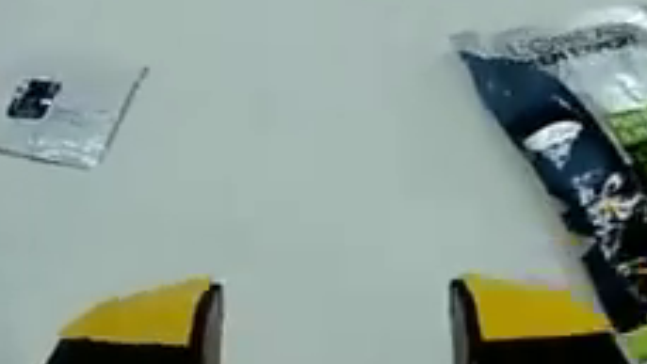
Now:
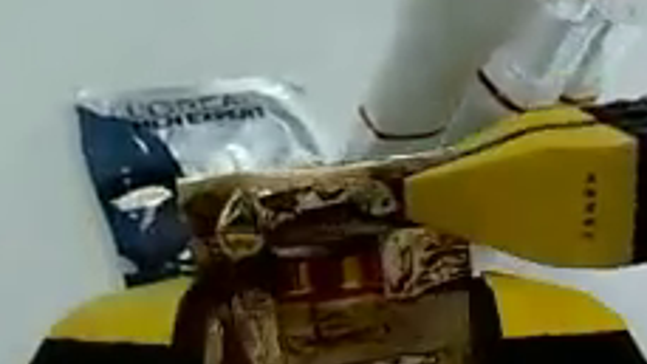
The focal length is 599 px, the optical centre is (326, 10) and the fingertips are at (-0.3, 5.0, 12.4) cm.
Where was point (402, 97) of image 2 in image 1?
out of view
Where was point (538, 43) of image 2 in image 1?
out of view
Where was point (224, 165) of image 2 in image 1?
[618, 94]
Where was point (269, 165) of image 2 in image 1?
out of view
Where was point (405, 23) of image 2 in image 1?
out of view
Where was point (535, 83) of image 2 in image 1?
out of view
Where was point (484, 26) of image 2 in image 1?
out of view
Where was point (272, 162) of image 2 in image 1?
out of view
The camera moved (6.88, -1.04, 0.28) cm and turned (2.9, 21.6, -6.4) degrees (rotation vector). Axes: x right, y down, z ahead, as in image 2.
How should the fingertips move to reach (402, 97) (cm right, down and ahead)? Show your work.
In image 1: out of view, so can't triangulate
Estimated depth ≈ 24.1 cm
Right of the camera = (x - centre x) × depth / focal length = (402 - 326) × 24.1 / 599 = 3.1 cm
Down from the camera = (y - centre y) × depth / focal length = (97 - 10) × 24.1 / 599 = 3.5 cm
From the fingertips = (right, down, depth) - fingertips = (3.1, 3.5, 24.1) - (-0.3, 5.0, 12.4) = (3.4, -1.5, 11.7) cm
Between the fingers? no
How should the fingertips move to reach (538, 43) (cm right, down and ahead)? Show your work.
In image 1: out of view, so can't triangulate
Estimated depth ≈ 20.6 cm
Right of the camera ≈ 7.6 cm
Down from the camera ≈ 1.2 cm
From the fingertips = (right, down, depth) - fingertips = (7.6, 1.2, 20.6) - (-0.3, 5.0, 12.4) = (7.9, -3.8, 8.2) cm
Between the fingers? no
